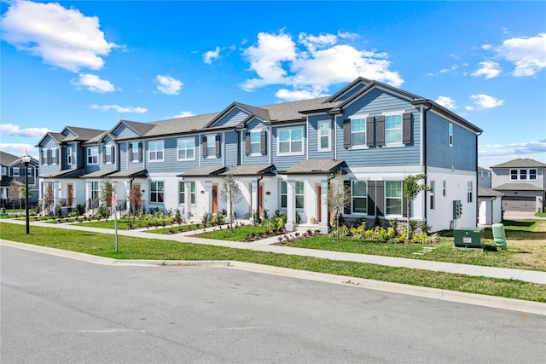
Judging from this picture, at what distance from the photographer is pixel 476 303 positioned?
8734 mm

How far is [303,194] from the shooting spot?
76.9ft

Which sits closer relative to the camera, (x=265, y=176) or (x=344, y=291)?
(x=344, y=291)

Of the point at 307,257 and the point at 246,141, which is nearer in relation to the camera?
the point at 307,257

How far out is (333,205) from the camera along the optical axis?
18.0 m

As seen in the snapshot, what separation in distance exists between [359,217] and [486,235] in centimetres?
684

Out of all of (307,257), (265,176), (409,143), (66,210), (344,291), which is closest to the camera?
(344,291)

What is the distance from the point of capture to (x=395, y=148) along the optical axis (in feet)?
63.9

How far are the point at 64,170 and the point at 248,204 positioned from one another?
76.3 feet

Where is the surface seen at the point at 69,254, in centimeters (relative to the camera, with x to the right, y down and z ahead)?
(-838, 299, 1575)

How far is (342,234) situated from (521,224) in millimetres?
18570

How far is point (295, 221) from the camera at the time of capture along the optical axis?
2178cm

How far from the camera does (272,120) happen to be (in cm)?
2489

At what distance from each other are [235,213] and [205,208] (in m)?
2.32

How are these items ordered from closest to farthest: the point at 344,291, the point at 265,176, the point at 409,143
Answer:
the point at 344,291
the point at 409,143
the point at 265,176

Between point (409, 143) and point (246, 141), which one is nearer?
point (409, 143)

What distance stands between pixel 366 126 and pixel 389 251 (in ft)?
26.3

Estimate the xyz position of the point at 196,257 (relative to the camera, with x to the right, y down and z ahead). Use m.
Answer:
(-2.85, 2.80, 14.28)

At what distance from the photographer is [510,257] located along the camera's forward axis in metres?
13.4

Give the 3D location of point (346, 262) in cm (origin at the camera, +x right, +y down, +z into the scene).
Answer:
(250, 271, 1293)

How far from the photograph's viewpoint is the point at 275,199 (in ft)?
81.3

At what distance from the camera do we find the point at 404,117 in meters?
19.1

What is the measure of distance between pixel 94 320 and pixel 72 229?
19032 mm
